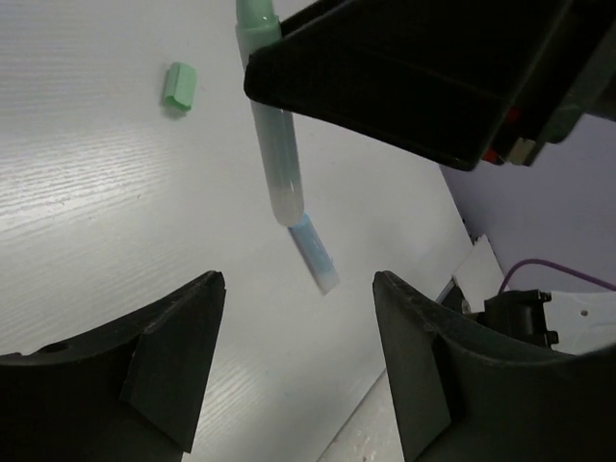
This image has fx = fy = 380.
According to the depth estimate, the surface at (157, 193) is 29.4 centimeters from the camera.
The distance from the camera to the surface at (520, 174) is 65.8 centimeters.
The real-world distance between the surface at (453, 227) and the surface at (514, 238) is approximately 14.3 centimeters.
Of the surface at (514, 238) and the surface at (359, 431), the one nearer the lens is the surface at (359, 431).
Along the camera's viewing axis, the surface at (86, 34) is 28.7 centimeters out.
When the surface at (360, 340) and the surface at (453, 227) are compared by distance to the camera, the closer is the surface at (360, 340).
